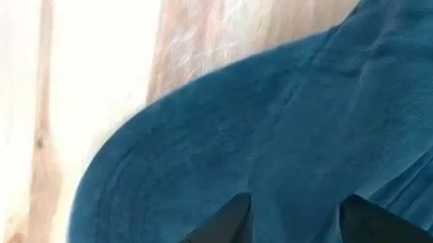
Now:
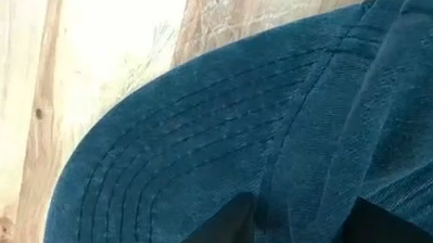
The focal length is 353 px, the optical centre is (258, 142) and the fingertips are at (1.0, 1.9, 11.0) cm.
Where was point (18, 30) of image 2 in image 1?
[16, 77]
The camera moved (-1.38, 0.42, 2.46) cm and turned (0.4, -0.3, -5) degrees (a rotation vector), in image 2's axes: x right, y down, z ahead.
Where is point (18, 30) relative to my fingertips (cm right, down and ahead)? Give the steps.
Same point in image 1: (16, 77)
Lens distortion: small
Corrected for the turn = (16, 77) rotated by (-0.4, 0.3, 5) degrees = (25, 59)
Parallax in y = 59 − 30 = 29 px
Pixels from centre = 59 − 142 = -83 px
Depth = (focal length × move down − pixels from centre × move ahead) ÷ parallax = (353 × 0.42 − (-83) × 2.46) ÷ 29 = (148.26 − (-204.18)) ÷ 29 = 352.44 ÷ 29 = 12.2 cm
Right of the camera = (x − centre x) × depth ÷ focal length = (18 − 258) × 12.2 ÷ 353 = -8.3 cm
Down from the camera = (y − centre y) × depth ÷ focal length = (30 − 142) × 12.2 ÷ 353 = -3.9 cm
Offset = (right, down, depth) − fingertips = (-8.3, -3.9, 12.2) − (1.0, 1.9, 11.0) = (-9.3, -5.8, 1.2) cm
Is that point where the fingertips would close? no
